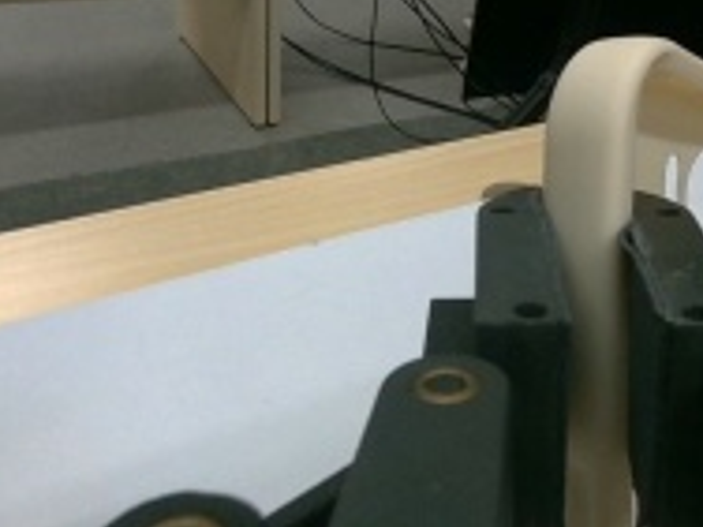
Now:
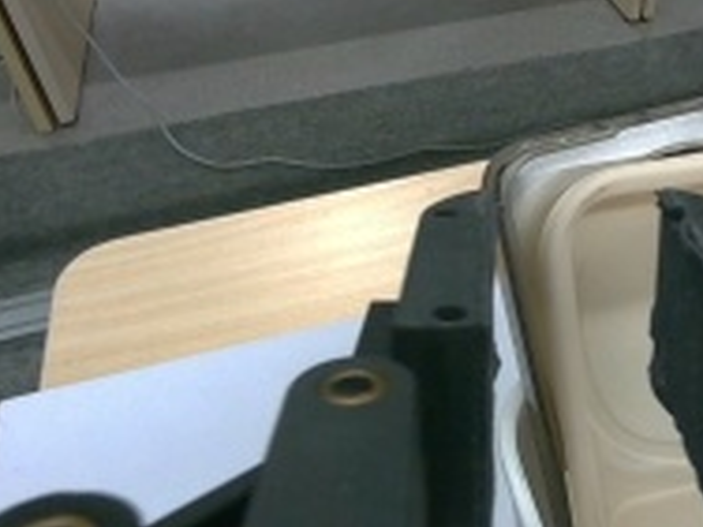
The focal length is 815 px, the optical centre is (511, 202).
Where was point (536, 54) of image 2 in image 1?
[155, 158]
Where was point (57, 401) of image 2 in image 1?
out of view
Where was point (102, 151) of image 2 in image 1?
out of view
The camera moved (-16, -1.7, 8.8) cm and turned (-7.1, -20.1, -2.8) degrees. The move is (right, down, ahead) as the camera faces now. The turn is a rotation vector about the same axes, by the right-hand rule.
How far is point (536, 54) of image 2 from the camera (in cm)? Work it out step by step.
Match in image 1: (155, 158)
Lens distortion: small
With the camera's turn undone = (155, 158) rotated by (7.1, 20.1, 2.8) degrees = (463, 53)
Parallax in x = 463 - 536 = -73 px
Pixels from centre = 463 - 511 = -48 px
Depth = (focal length * move right - pixels from centre * move ahead) / parallax = (815 * (-16) - (-48) * 8.8) / (-73) = (-13040 - (-422.4)) / (-73) = -12617.6 / (-73) = 172.8 cm
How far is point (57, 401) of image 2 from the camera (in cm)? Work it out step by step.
Match in image 1: out of view, so can't triangulate
Estimated depth ~ 27.2 cm
